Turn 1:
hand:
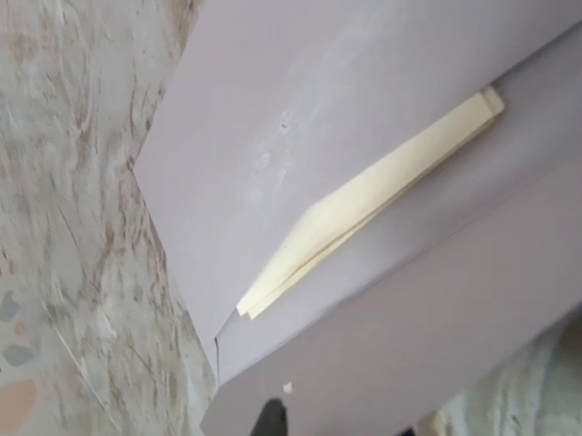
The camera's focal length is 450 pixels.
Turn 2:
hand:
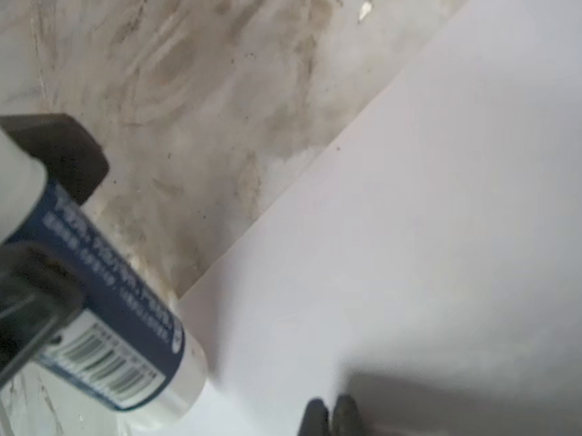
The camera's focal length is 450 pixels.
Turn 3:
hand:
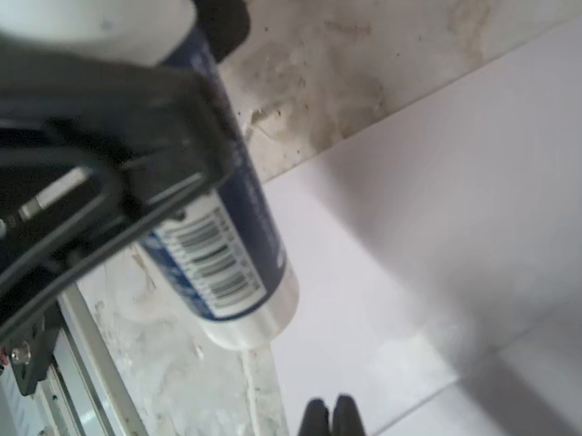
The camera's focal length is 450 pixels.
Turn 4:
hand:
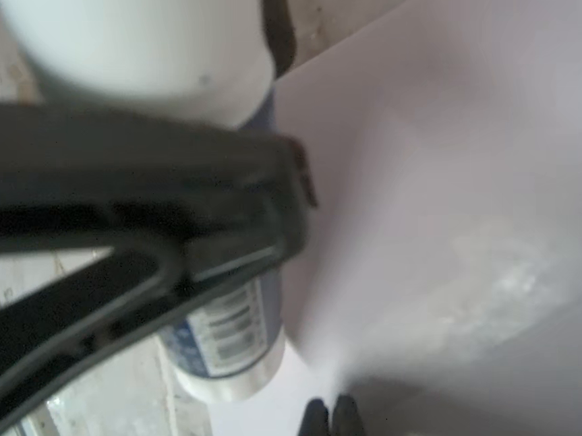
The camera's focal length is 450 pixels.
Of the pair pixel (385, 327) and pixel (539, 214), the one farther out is pixel (385, 327).
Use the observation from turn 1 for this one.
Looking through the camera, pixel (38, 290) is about 53.1 cm away.
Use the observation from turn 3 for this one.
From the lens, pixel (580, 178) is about 9.4 cm away.
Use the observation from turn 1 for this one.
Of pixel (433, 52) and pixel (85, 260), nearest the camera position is pixel (433, 52).
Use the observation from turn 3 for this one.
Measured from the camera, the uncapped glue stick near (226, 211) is 7.7 cm away.
